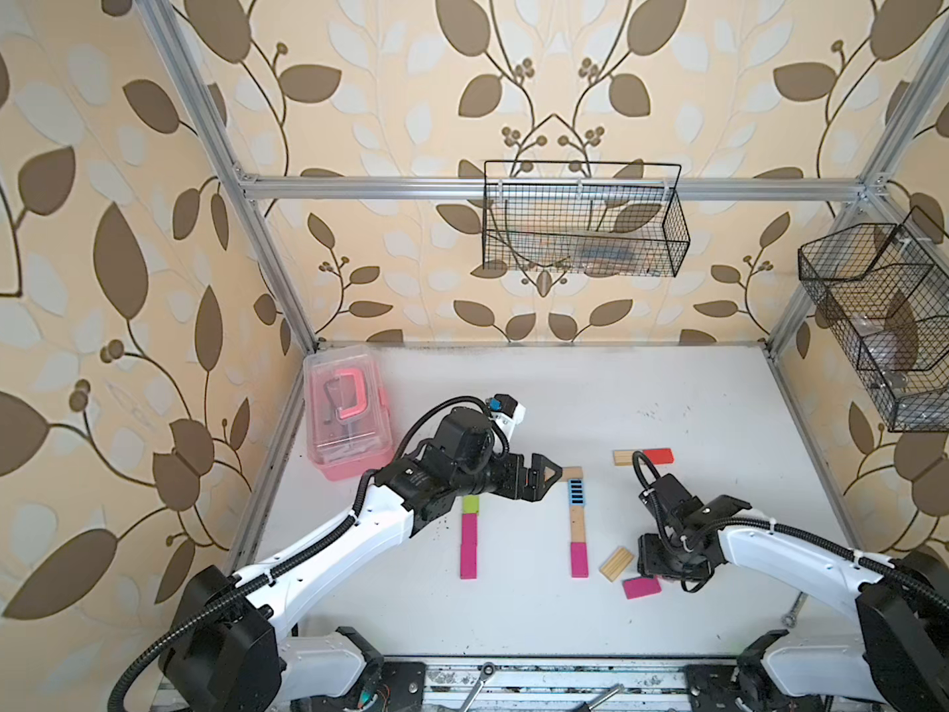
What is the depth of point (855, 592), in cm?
46.0
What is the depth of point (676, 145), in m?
0.88
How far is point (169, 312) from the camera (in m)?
0.78
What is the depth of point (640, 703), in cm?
74.4
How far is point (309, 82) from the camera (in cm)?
81.6
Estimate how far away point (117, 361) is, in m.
0.67
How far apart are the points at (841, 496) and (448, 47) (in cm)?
112.5
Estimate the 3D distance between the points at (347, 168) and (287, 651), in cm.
81.4
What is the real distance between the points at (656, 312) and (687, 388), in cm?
20.3
